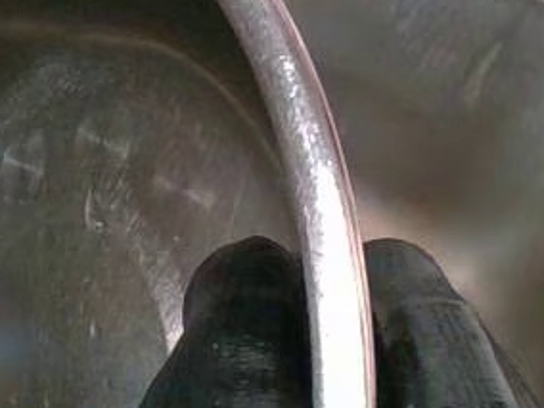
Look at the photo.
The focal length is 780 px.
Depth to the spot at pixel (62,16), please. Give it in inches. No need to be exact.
About 6 inches from the camera.
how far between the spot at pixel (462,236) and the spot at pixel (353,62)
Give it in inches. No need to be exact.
My estimate is 4 inches.
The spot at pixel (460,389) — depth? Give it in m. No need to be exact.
Looks like 0.06 meters.
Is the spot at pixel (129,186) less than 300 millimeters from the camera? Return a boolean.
true
